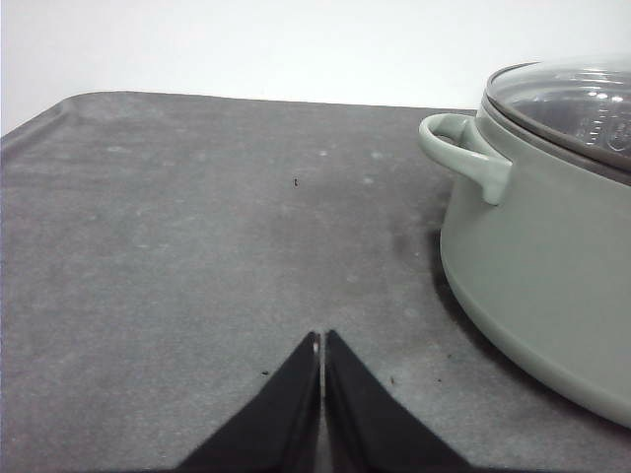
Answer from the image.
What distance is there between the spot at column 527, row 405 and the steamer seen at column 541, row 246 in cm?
9.7

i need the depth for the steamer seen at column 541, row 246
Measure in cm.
21.4

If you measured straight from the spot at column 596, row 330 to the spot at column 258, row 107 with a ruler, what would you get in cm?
57.7

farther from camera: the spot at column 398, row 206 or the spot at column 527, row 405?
spot at column 398, row 206

